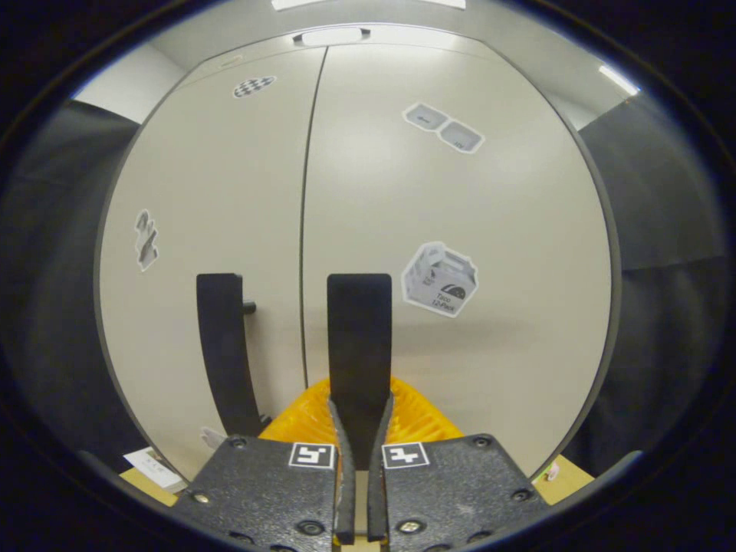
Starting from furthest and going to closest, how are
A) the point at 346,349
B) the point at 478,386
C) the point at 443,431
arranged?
the point at 478,386
the point at 346,349
the point at 443,431

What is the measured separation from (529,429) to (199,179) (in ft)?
1.211

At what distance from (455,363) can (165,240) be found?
0.243 metres

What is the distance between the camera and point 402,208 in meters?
0.148

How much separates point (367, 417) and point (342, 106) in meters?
0.242

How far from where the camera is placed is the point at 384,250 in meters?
0.147

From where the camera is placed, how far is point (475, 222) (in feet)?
0.478

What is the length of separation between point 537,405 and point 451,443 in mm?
146

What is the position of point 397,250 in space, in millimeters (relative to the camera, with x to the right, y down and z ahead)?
(18, -18, 147)

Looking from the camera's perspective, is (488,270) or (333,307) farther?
(488,270)

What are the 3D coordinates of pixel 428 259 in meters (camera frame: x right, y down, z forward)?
(0.037, -0.011, 0.146)

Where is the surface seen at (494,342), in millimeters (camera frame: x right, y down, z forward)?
(84, 49, 142)

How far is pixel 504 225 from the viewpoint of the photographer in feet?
0.475

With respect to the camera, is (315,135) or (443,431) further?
(315,135)

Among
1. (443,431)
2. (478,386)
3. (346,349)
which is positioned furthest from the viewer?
(478,386)

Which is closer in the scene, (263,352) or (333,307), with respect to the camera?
(333,307)

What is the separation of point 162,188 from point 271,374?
0.210 metres

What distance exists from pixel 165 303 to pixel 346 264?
153mm

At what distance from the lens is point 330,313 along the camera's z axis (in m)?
0.104

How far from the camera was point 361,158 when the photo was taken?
0.150 metres

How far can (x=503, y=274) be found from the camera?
144 mm

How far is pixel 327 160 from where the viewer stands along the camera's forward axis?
151mm

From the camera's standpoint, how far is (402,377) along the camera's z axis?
14.3cm
